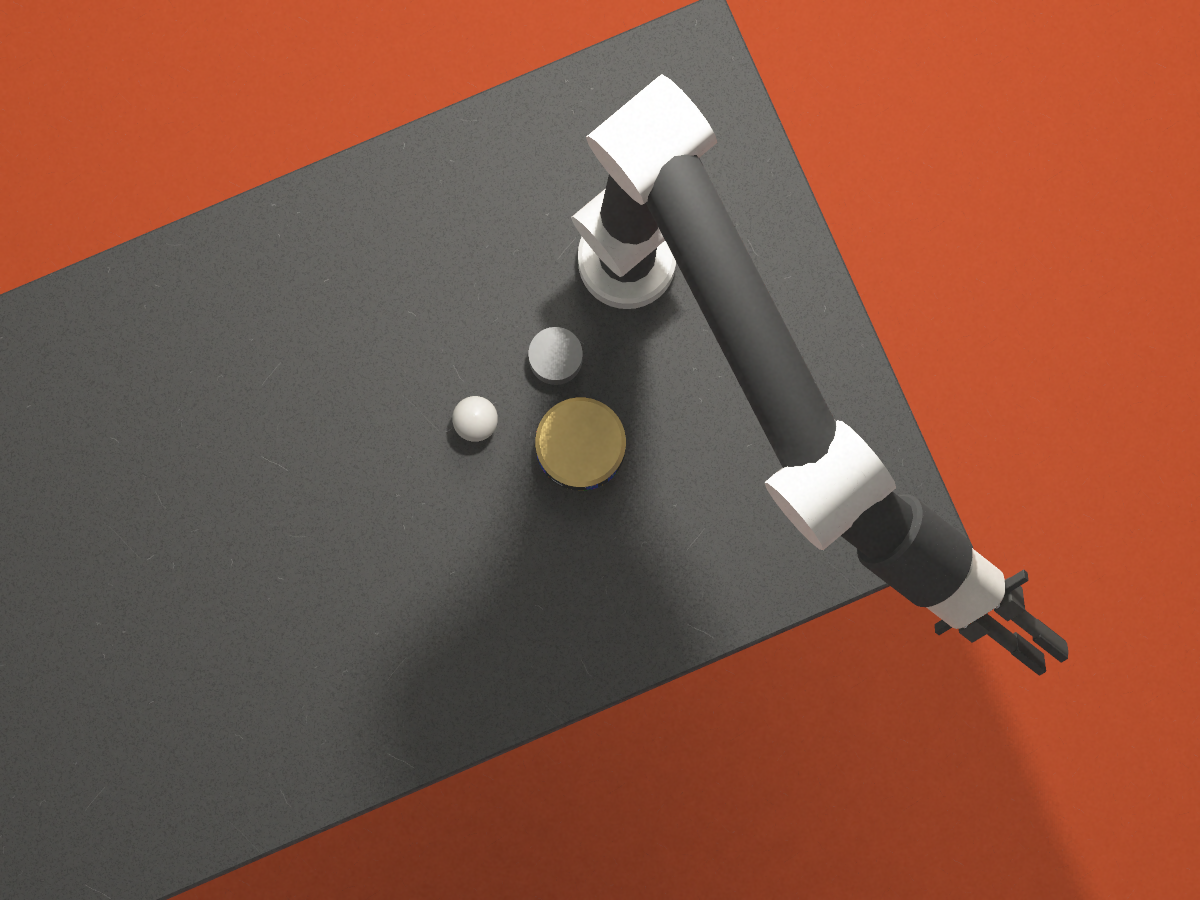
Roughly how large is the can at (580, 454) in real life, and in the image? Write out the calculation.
Physical size: about 8.7 cm
Opposite edges: (580, 398), (580, 490)
Apparent size = 490 - 398 = 92 px
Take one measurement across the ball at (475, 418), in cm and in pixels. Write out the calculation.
Physical size: about 4.2 cm
Opposite edges: (459, 402), (491, 434)
Apparent size = sqrt((491 - 459)^2 + (434 - 402)^2) = 45 px
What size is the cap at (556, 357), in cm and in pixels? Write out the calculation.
Physical size: about 5.4 cm
Opposite edges: (556, 327), (556, 384)
Apparent size = 384 - 327 = 57 px
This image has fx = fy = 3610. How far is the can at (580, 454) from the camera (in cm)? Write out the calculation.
Depth = focal length * physical size / apparent size = 3610 * 8.7 / 92 = 341.4 cm
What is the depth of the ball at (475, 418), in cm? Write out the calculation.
Depth = focal length * physical size / apparent size = 3610 * 4.2 / 45 = 336.9 cm
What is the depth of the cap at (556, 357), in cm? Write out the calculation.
Depth = focal length * physical size / apparent size = 3610 * 5.4 / 57 = 342.0 cm
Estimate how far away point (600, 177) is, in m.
3.458
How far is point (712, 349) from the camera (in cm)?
343.4
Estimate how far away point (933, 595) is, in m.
2.921
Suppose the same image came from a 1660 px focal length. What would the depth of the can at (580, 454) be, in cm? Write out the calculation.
Depth = focal length * physical size / apparent size = 1660 * 8.7 / 92 = 157.0 cm
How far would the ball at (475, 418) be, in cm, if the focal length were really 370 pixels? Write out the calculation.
Depth = focal length * physical size / apparent size = 370 * 4.2 / 45 = 34.5 cm
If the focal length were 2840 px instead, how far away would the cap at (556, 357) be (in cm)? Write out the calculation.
Depth = focal length * physical size / apparent size = 2840 * 5.4 / 57 = 269.1 cm
